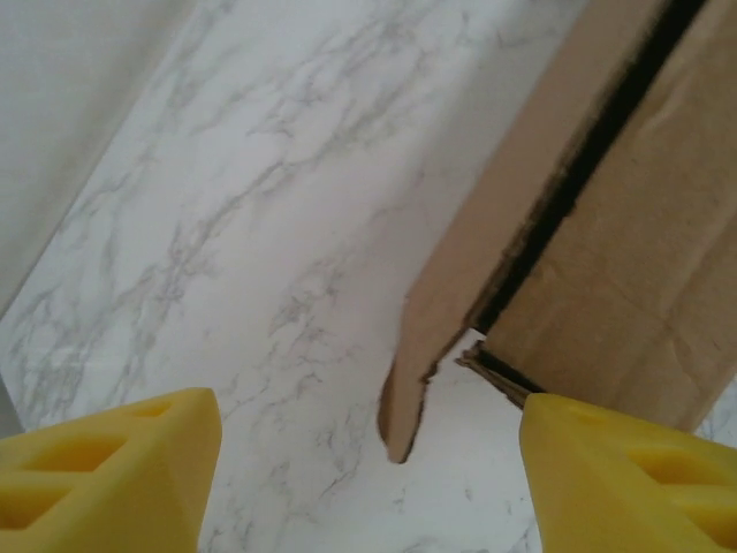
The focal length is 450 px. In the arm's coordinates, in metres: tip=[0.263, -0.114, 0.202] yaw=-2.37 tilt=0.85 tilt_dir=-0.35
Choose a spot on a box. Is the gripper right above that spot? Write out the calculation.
Box: at (623, 264)
Going straight down, the gripper lands at: (518, 394)
Error right in the picture ≈ 0.051 m
Error up in the picture ≈ 0.034 m
Picture right, in the arm's axes = (cos(yaw), sin(yaw)) = (cos(-2.37), sin(-2.37)) = (-0.717, -0.697)
Picture up, in the arm's axes = (-sin(yaw), cos(yaw)) = (0.697, -0.717)
Move = error right · picture right + error up · picture up = 0.051 · (-0.717, -0.697) + 0.034 · (0.697, -0.717) = (-0.013, -0.060) m
Goal = tip + move = (0.263, -0.114) + (-0.013, -0.060) = (0.250, -0.174) m
Length of the move = √((-0.013)² + (-0.060)²) = 0.061 m
Lined up (within 0.02 m)? 0.061 ≥ 0.02, so no
